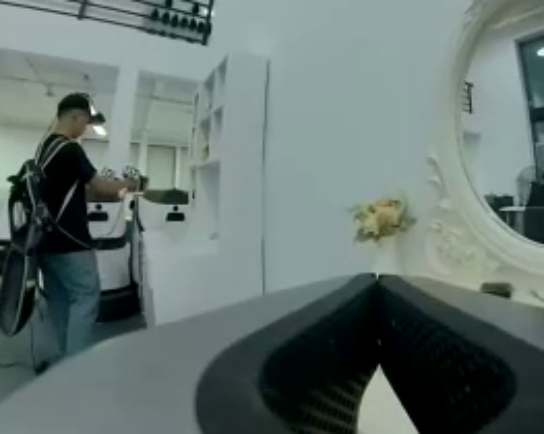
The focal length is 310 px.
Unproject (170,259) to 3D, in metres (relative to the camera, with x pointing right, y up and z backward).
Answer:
(-0.512, -0.221, -1.696)

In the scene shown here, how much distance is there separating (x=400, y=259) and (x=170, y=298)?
4.117 ft

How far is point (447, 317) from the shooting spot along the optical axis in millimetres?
78

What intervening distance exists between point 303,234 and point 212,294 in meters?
0.682

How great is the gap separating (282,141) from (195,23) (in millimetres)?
3054

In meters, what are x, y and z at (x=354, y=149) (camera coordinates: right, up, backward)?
(0.283, 0.230, -1.058)

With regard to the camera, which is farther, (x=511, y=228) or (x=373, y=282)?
(x=511, y=228)

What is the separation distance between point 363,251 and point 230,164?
97.3 centimetres

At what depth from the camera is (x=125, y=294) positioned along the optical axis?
9.811 feet

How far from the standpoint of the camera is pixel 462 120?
0.644 m

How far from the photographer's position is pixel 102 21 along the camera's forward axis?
3.045m

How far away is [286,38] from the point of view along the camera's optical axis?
5.117ft

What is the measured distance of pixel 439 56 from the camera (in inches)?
26.74

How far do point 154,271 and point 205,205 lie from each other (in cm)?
68.1

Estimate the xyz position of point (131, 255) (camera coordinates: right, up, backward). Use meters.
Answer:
(-1.340, -0.395, -3.165)

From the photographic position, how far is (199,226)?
234.2 centimetres

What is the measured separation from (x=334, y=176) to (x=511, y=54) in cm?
78.0

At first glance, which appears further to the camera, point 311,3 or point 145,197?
point 145,197

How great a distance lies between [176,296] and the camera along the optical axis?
1.731 meters

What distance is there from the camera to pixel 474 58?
580 mm

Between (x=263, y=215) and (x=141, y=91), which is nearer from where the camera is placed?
(x=263, y=215)

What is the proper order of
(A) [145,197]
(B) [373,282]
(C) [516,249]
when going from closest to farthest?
1. (B) [373,282]
2. (C) [516,249]
3. (A) [145,197]

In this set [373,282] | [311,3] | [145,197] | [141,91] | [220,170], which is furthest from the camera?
[141,91]
